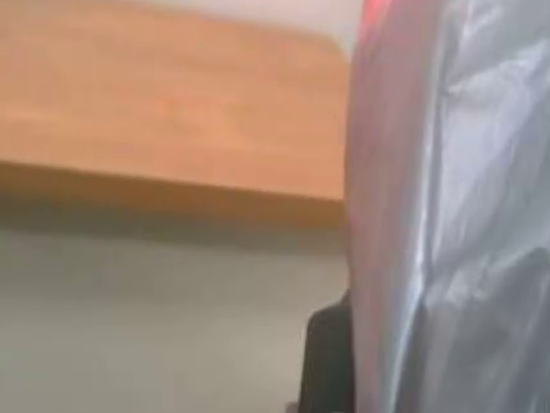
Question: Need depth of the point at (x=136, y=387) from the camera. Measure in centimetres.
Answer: 35.7 centimetres

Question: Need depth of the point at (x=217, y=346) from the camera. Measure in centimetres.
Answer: 35.6 centimetres

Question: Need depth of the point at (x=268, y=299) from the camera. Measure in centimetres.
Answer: 35.2 centimetres

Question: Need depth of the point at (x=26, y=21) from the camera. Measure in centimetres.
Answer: 48.0 centimetres

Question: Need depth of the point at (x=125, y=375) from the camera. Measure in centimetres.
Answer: 35.4 centimetres

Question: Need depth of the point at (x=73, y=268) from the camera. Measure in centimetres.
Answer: 33.2 centimetres

